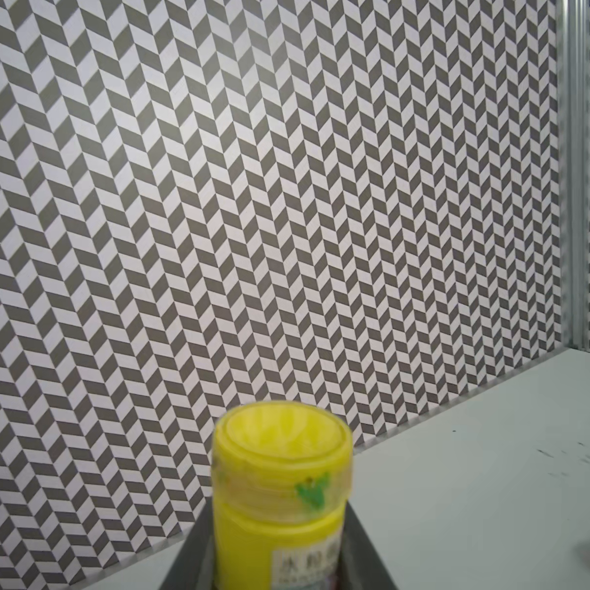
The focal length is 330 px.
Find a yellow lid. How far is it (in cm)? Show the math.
Location: (305, 451)
Endpoints: (213, 460), (351, 462)
Span in the image = sqrt((351 - 213)^2 + (462 - 460)^2) = 138 px
Actual span ≈ 3.2 cm
Depth = focal length * actual span / span in the image = 330 * 3.2 / 138 = 7.7 cm
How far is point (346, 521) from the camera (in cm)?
8.1
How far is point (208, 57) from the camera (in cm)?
41.6
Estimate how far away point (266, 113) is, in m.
0.451
